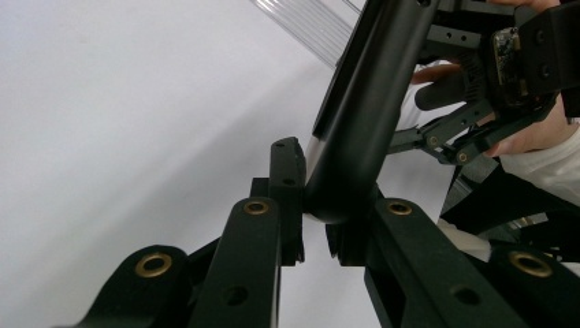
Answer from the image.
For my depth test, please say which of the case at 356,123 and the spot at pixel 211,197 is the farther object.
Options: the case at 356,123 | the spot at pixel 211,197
the spot at pixel 211,197

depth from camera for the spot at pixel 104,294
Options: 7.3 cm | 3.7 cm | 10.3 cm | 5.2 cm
5.2 cm

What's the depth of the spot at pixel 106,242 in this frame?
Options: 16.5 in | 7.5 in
7.5 in

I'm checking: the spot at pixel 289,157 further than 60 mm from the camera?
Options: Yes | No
Yes

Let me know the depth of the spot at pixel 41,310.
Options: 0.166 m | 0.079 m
0.166 m

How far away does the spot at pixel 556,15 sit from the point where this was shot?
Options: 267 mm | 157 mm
157 mm

